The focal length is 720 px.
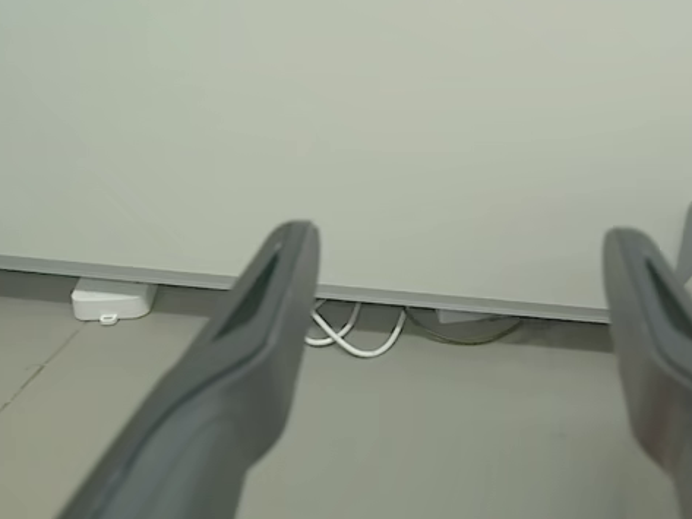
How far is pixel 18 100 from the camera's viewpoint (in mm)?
841

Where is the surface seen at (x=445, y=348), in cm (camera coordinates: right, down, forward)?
(12.4, 11.1, 89.3)

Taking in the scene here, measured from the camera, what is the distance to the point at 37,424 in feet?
2.710

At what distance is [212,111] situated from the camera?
2.603 feet

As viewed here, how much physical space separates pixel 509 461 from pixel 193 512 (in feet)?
2.346

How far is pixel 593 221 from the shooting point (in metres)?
0.755

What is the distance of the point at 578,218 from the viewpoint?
760 millimetres

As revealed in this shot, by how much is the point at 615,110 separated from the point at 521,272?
22.2 centimetres

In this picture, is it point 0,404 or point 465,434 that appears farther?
point 0,404

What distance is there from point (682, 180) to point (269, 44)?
0.452 m

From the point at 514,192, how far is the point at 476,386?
0.236 m

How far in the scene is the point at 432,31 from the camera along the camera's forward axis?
0.687m

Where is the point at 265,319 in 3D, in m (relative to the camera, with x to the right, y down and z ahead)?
(-0.009, 0.007, 0.089)

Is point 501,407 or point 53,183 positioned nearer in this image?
point 501,407

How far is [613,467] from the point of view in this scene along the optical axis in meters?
0.721

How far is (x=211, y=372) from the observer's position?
8.3 centimetres

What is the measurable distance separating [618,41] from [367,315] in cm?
47.7

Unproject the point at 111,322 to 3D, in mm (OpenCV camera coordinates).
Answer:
(-292, 78, 975)

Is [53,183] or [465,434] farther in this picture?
[53,183]

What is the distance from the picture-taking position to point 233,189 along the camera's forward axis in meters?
0.840

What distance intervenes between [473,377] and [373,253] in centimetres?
18.9
